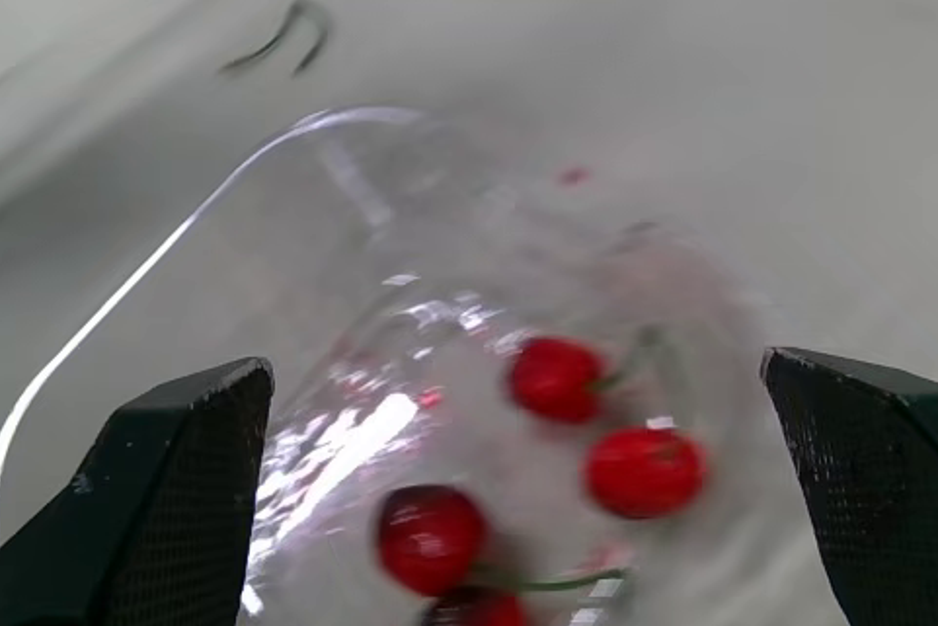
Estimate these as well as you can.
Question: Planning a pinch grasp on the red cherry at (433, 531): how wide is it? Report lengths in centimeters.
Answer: roughly 2.8cm

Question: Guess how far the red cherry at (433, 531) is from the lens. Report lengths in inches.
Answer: roughly 8.0in

